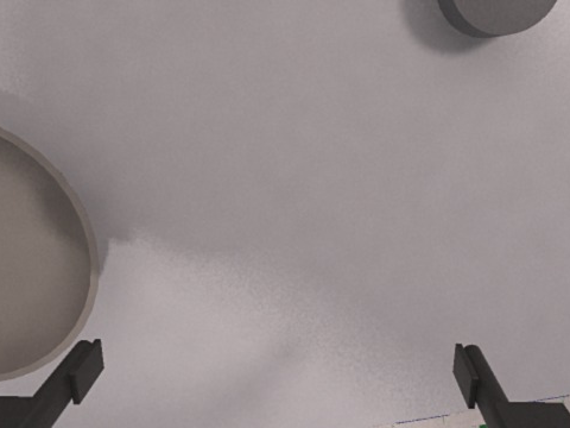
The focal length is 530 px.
1. Let me know the depth of the bowl near (x=6, y=255). Give it in centimeters. Return JSON.
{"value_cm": 22.0}
2. What is the depth value of the point at (x=192, y=263)? Give it in centimeters. Return JSON.
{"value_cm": 22.2}
3. Any idea how far the bowl near (x=6, y=255) is from the point at (x=400, y=105)? Give it in centimeters. Return JSON.
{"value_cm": 16.8}
4. Report the depth value at the point at (x=138, y=427). Give it in centimeters. Return JSON.
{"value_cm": 24.4}
